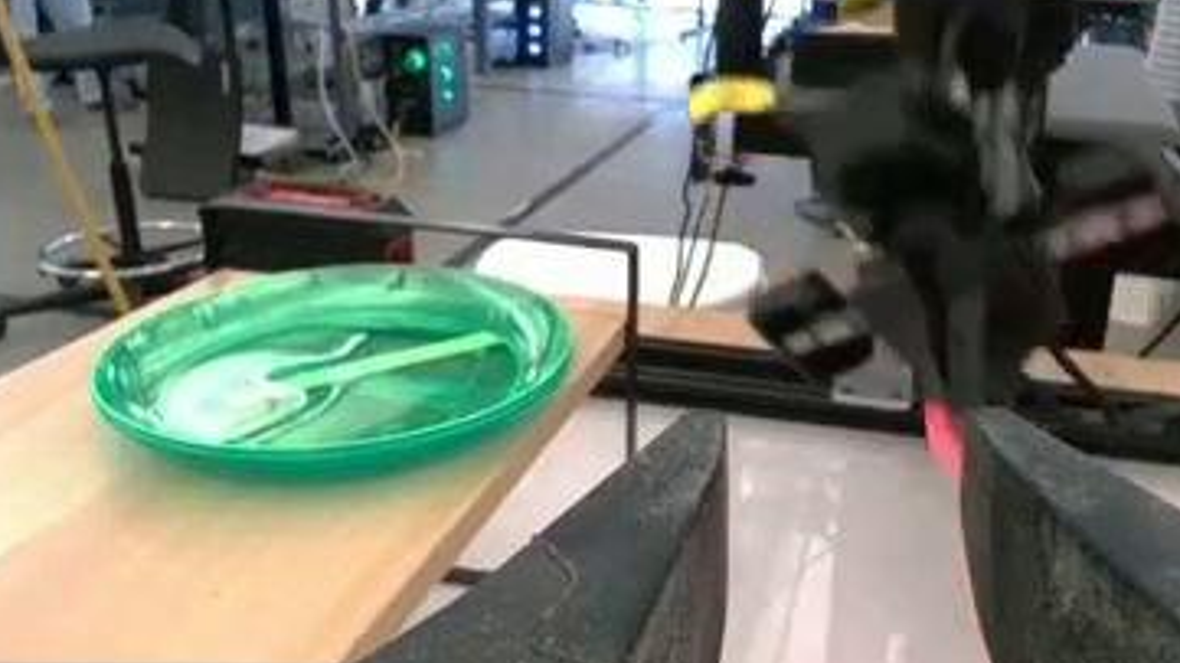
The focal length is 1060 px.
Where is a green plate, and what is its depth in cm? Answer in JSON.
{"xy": [335, 360], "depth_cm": 38.0}
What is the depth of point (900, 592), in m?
0.523
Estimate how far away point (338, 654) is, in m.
0.249
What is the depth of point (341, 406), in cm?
35.0
